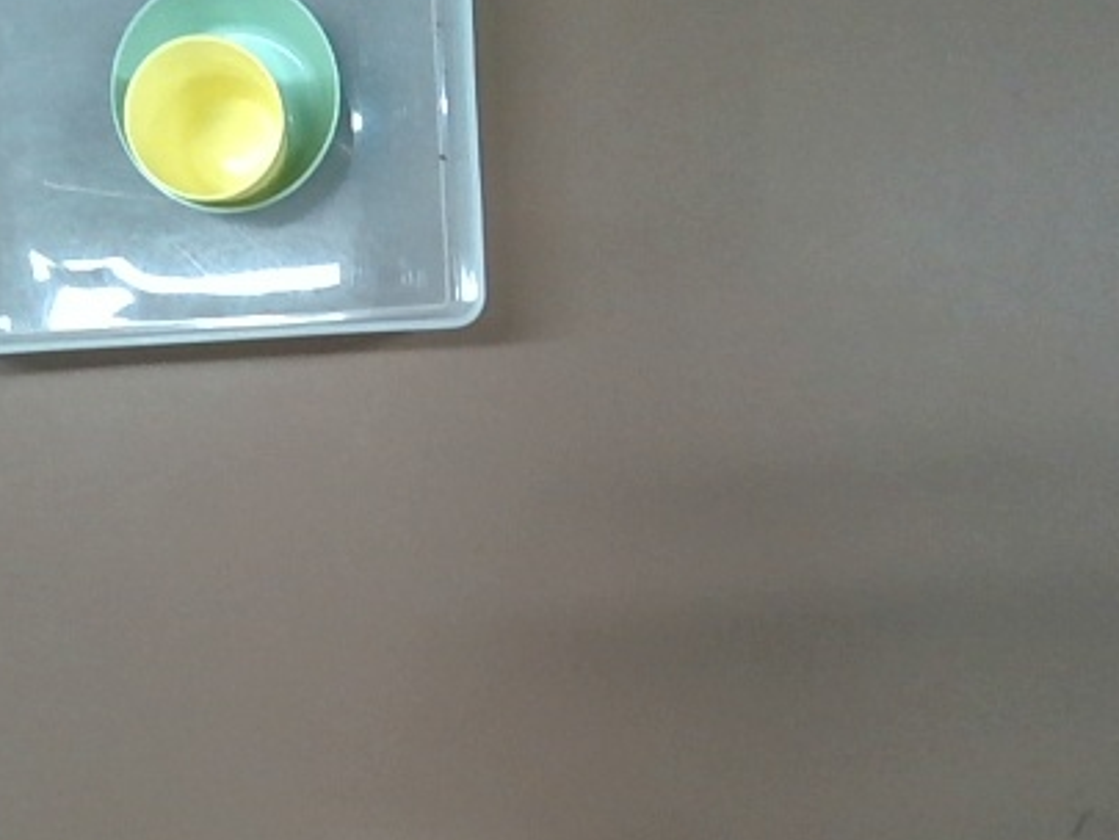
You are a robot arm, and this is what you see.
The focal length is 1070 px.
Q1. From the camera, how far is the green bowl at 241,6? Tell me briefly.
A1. It's roughly 56.8 centimeters from the lens.

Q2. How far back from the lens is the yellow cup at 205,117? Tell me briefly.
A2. I'd say 54.4 centimeters.

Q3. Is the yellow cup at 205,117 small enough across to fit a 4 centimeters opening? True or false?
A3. False

